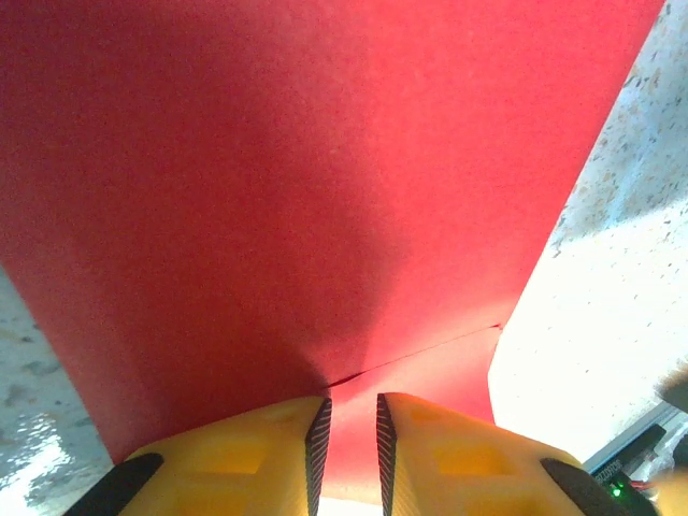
| gripper-frame vertical shift to the red sheet seen at 269,199 | Up by 5.3 centimeters. |
| left or right the red sheet seen at 269,199 | Left. |
